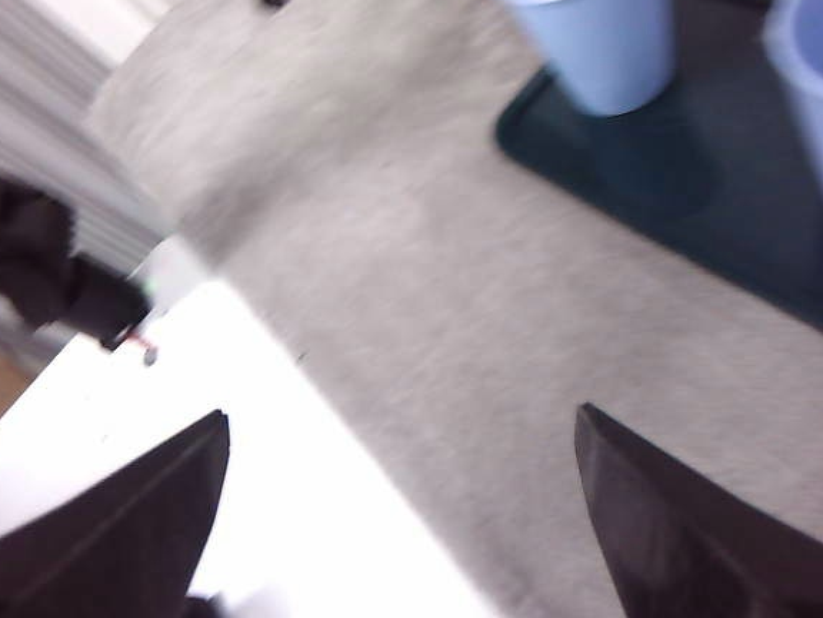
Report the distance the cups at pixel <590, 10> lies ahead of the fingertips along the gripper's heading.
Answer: 23.0cm.
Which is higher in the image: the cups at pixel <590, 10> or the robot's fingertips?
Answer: The cups at pixel <590, 10>.
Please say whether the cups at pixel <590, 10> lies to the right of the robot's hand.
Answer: Yep.
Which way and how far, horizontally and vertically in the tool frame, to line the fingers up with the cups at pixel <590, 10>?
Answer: Right 9.0cm, then up 7.7cm.
